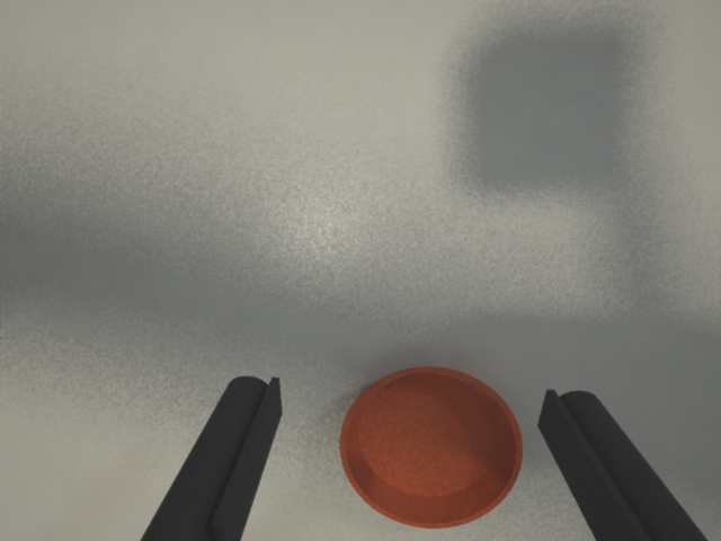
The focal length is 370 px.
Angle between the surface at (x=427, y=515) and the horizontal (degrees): 65 degrees
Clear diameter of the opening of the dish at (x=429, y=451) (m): 0.06 metres
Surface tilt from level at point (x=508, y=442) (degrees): 64 degrees
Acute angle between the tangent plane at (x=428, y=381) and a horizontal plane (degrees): 0 degrees
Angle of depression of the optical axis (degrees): 78 degrees
